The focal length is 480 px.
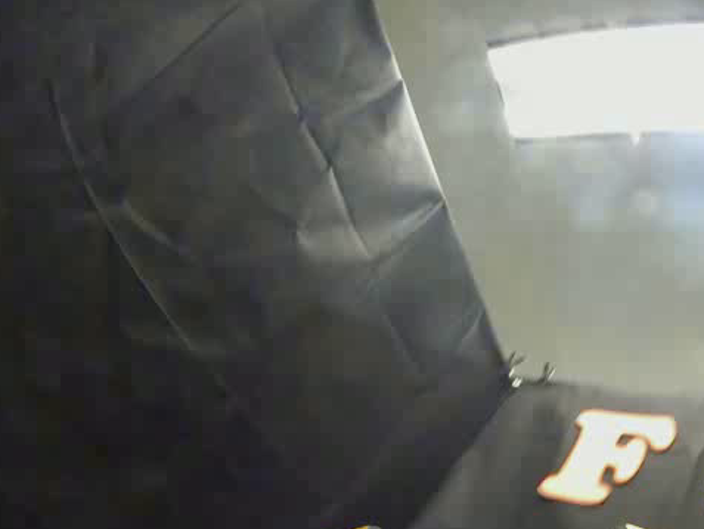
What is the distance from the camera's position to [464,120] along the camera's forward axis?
81.8 cm

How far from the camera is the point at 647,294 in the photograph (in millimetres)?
732

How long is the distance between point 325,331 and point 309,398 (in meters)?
0.125

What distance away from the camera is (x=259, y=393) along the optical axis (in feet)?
2.208

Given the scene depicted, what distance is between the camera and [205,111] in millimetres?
628

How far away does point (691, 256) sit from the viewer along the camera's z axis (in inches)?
25.07

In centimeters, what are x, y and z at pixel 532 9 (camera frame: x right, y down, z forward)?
(24.9, -48.0, 61.9)

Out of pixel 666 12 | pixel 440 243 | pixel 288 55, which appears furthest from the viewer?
pixel 440 243

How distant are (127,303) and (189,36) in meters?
0.426

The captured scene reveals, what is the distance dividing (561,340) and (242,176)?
29.32 inches

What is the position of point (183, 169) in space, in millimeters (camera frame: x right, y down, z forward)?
(-241, -146, 611)

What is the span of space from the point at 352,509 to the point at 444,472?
247 mm

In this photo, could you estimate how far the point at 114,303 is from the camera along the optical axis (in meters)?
0.543

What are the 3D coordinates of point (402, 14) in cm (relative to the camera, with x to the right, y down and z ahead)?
(5.3, -54.1, 78.1)

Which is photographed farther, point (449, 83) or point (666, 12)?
point (449, 83)

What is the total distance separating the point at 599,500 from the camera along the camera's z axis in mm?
607

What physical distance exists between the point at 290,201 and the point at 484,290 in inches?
20.03

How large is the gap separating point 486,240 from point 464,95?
1.107ft

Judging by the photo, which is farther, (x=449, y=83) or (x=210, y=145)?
(x=449, y=83)

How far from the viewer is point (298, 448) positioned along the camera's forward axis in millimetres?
704

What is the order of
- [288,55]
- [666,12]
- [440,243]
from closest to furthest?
1. [666,12]
2. [288,55]
3. [440,243]

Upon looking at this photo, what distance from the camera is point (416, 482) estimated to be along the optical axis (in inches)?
33.80
